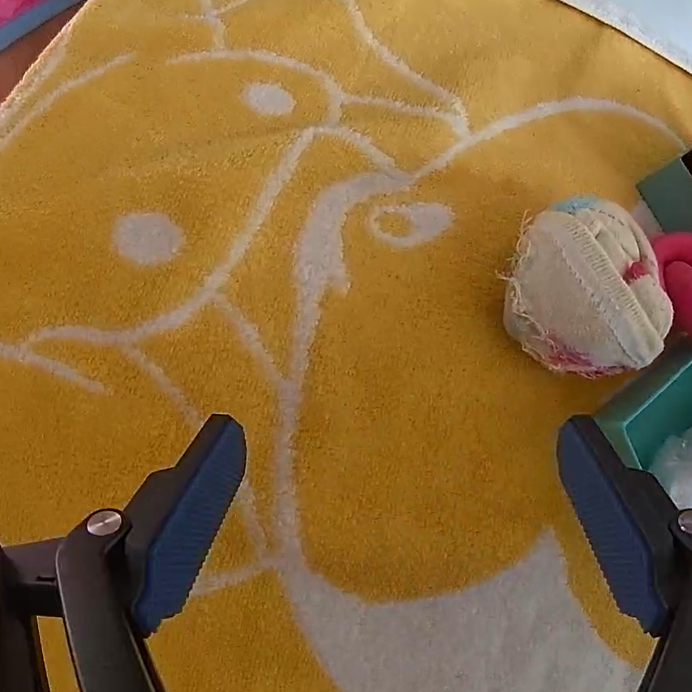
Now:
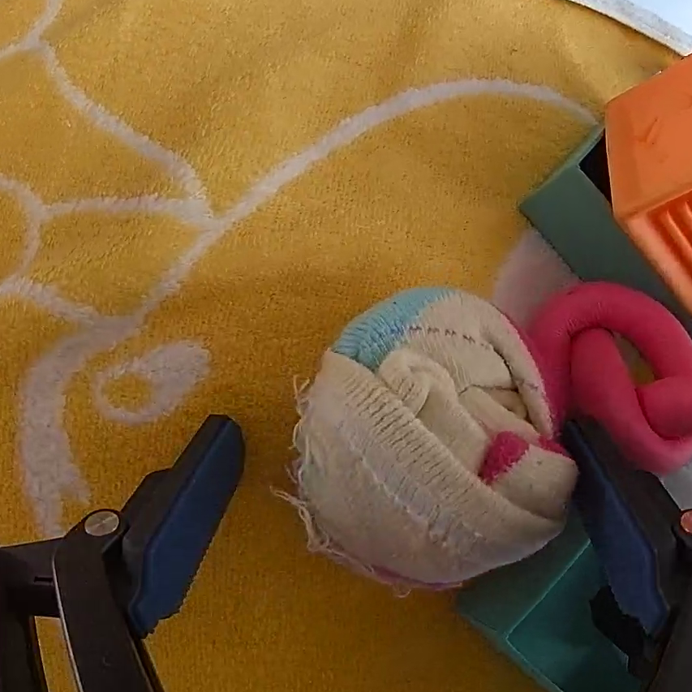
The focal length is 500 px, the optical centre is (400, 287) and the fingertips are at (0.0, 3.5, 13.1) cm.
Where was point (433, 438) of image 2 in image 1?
[601, 248]
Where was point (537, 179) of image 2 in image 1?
[648, 171]
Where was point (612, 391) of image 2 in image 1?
[691, 290]
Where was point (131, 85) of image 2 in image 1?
[406, 40]
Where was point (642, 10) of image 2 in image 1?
out of view
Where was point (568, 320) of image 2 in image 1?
[665, 250]
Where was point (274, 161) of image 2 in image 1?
[503, 114]
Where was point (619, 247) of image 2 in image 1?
out of view
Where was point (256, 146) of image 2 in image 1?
[493, 101]
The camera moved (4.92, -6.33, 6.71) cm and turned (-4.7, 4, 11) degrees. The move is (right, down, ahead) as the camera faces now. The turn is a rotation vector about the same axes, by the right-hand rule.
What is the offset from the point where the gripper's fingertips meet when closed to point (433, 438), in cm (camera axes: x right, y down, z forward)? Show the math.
In image 1: (601, 248)
Lens distortion: small
With the camera's turn undone = (601, 248) rotated by (4.7, -4, -11) degrees = (549, 174)
Disparity in y = 174 − 438 = -264 px
Pixels from centre = 174 − 287 = -113 px
Depth = (focal length × move down − pixels from centre × move ahead) / disparity = (500 × (-6.33) − (-113) × 6.71) / (-264) = (-3165 − (-758.23)) / (-264) = -2406.77 / (-264) = 9.1 cm
Right of the camera = (x − centre x) × depth / focal length = (433 − 400) × 9.1 / 500 = 0.6 cm
Down from the camera = (y − centre y) × depth / focal length = (438 − 287) × 9.1 / 500 = 2.7 cm
Offset = (right, down, depth) − fingertips = (0.6, 2.7, 9.1) − (0.0, 3.5, 13.1) = (0.6, -0.8, -4.0) cm
Would the fingertips close on that exact spot? maybe
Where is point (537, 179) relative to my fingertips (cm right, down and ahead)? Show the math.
In image 1: (648, 171)
Lens distortion: too large to triangulate
Estimated depth ≈ 16.7 cm
Right of the camera ≈ 4.8 cm
Down from the camera ≈ -3.8 cm
Offset = (right, down, depth) − fingertips = (4.8, -3.8, 16.7) − (0.0, 3.5, 13.1) = (4.8, -7.3, 3.6) cm
Would the fingertips close on that exact spot? no
